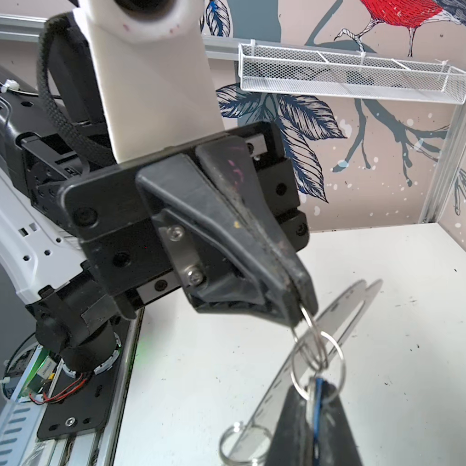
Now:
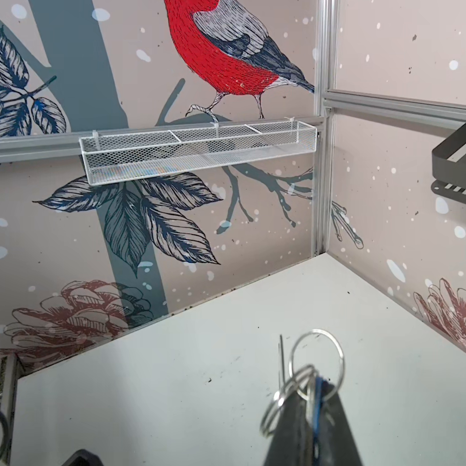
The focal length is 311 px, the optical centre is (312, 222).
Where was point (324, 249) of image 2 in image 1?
[435, 219]
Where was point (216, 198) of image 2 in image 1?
[341, 135]
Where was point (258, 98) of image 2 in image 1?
[412, 32]
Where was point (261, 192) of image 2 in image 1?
[386, 140]
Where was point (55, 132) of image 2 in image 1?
[220, 35]
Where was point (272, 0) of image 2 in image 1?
out of view
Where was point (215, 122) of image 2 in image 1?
[361, 52]
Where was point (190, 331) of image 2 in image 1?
hidden
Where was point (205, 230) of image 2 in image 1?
[323, 164]
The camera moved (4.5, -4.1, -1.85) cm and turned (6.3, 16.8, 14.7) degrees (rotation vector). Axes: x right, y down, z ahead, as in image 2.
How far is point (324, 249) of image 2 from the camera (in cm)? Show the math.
Match in image 1: (435, 219)
Lens distortion: small
With the camera's turn undone = (435, 219) rotated by (-6.3, -16.8, -14.7) degrees = (339, 234)
Parallax in x = 339 - 324 = 15 px
Pixels from centre = 339 - 312 = 27 px
Depth = (focal length × move right - pixels from centre × move ahead) / parallax = (311 × 4.5 - 27 × (-1.85)) / 15 = (1399.5 - (-49.95)) / 15 = 1449.45 / 15 = 96.6 cm
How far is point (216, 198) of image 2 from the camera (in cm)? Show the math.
Match in image 1: (341, 135)
Lens distortion: small, but non-square pixels can throw off triangulation
Depth by eye ≈ 74.5 cm
